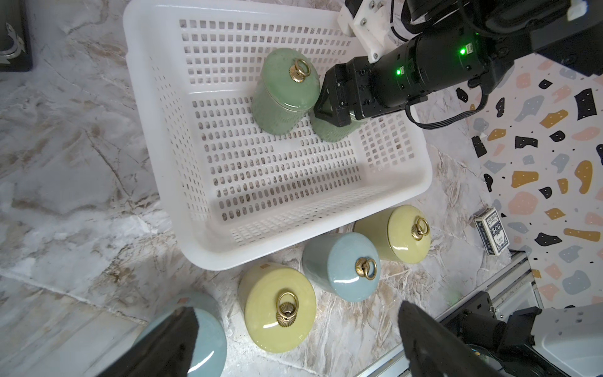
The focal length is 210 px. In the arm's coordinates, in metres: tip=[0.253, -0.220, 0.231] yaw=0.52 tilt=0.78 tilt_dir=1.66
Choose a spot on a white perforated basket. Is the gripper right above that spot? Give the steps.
White perforated basket: pixel (254, 190)
Going straight down, the gripper lands at: (237, 269)
Gap right in the image ≈ 0.017 m
Gap up in the image ≈ 0.104 m
Image right, in the arm's axes = (cos(yaw), sin(yaw)) = (cos(0.52), sin(0.52)) = (0.868, 0.497)
Image up, in the arm's axes = (-sin(yaw), cos(yaw)) = (-0.497, 0.868)
Move = gap right × image right + gap up × image up = 0.017 × (0.868, 0.497) + 0.104 × (-0.497, 0.868) = (-0.037, 0.099) m
Goal = tip + move = (0.253, -0.220) + (-0.037, 0.099) = (0.216, -0.121) m
Length of the move = √((-0.037)² + 0.099²) = 0.106 m
Lined up (within 0.02 m)? 0.106 ≥ 0.02, so no
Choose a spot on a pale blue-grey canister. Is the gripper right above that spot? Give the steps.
Pale blue-grey canister: pixel (340, 258)
Going straight down, the gripper lands at: (237, 269)
Gap right in the image ≈ 0.108 m
Gap up in the image ≈ 0.015 m
Image right, in the arm's axes = (cos(yaw), sin(yaw)) = (cos(0.52), sin(0.52)) = (0.868, 0.497)
Image up, in the arm's axes = (-sin(yaw), cos(yaw)) = (-0.497, 0.868)
Move = gap right × image right + gap up × image up = 0.108 × (0.868, 0.497) + 0.015 × (-0.497, 0.868) = (0.086, 0.067) m
Goal = tip + move = (0.253, -0.220) + (0.086, 0.067) = (0.339, -0.153) m
Length of the move = √(0.086² + 0.067²) = 0.109 m
Lined up (within 0.02 m)? 0.109 ≥ 0.02, so no
